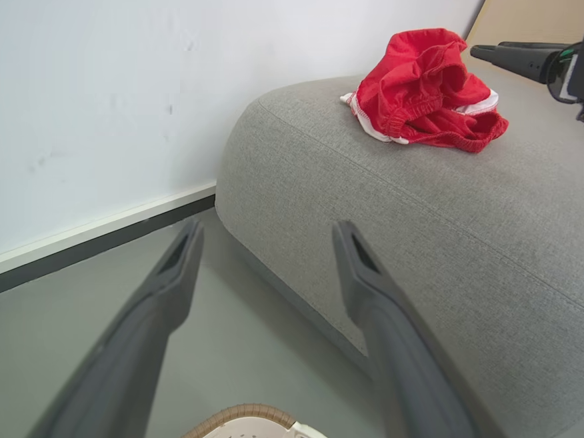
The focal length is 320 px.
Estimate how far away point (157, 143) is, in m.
0.541
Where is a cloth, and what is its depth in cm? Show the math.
Position in the image: (421, 103)
Edge pixels: (386, 48), (461, 149)
Apparent size = sqrt((461 - 386)**2 + (149 - 48)**2) = 126 px
Real size ~ 16.0 cm
Depth = focal length * real size / apparent size = 320 * 16.0 / 126 = 40.6 cm
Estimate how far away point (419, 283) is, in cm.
34.5
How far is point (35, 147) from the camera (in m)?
0.408
